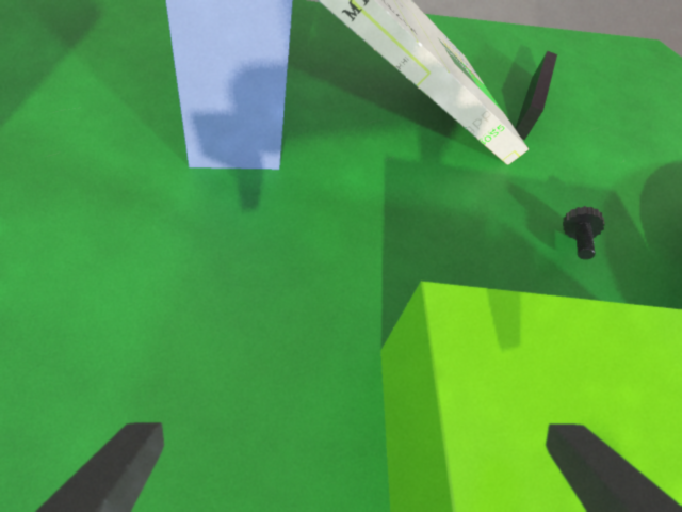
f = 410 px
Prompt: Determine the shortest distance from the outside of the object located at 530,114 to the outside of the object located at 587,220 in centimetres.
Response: ~7.9 cm

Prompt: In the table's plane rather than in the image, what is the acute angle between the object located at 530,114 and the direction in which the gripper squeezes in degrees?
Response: ~65 deg

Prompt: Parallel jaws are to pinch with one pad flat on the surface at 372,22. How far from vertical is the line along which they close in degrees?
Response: ~90 deg

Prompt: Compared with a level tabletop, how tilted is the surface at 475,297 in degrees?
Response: ~0 deg

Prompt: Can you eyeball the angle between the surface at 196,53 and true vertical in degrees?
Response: ~0 deg

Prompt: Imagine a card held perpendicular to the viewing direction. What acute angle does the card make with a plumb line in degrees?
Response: ~51 deg

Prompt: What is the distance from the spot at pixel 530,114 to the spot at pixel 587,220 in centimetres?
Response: ~9.0 cm

